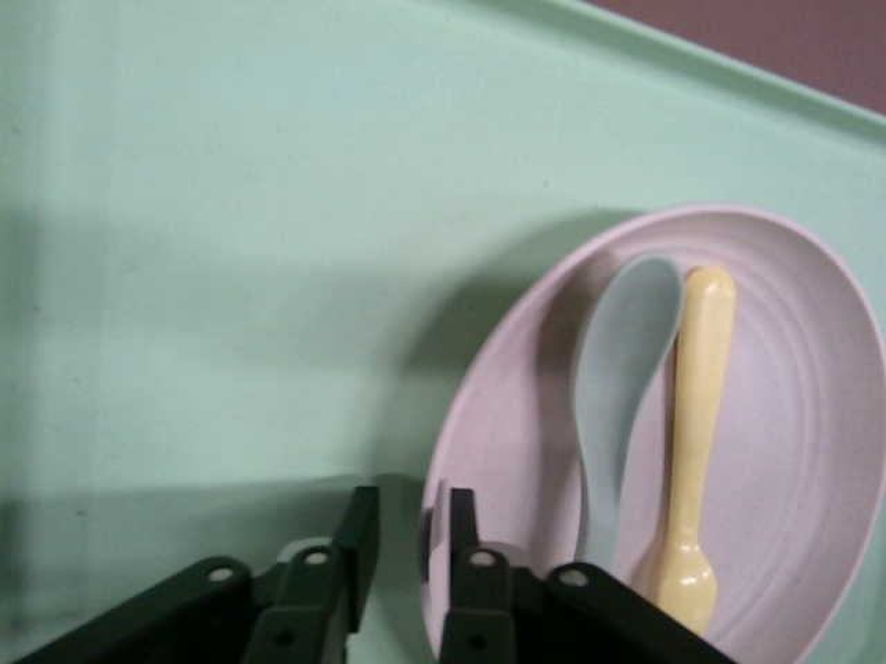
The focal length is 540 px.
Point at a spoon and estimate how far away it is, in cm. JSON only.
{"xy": [631, 325], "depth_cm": 17.0}
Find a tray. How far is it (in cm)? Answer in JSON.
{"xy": [278, 210], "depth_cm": 14.4}
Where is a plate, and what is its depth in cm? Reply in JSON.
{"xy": [798, 455], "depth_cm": 22.1}
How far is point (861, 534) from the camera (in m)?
0.216
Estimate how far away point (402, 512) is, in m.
0.170
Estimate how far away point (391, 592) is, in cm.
17.2
